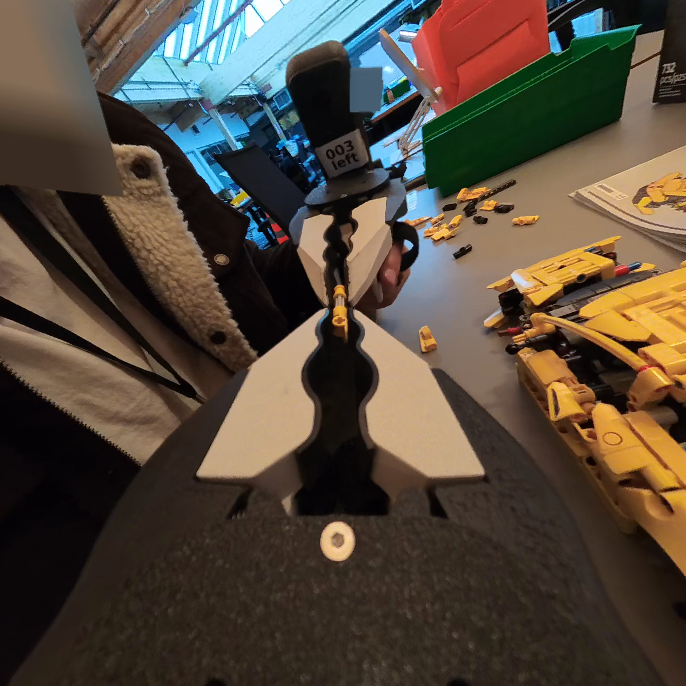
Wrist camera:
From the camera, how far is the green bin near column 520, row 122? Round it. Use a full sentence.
The range from the camera to the green bin near column 520, row 122 is 18 in.
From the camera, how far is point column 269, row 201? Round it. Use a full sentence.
The range from the camera to point column 269, row 201 is 45 in.
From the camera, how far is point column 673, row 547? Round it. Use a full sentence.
The range from the camera to point column 673, row 547 is 4 in.
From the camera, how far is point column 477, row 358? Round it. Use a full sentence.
The range from the camera to point column 477, row 358 is 10 in.
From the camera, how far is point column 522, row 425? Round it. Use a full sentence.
The range from the camera to point column 522, row 425 is 7 in.
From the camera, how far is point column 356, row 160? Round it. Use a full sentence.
The range from the camera to point column 356, row 160 is 10 in.
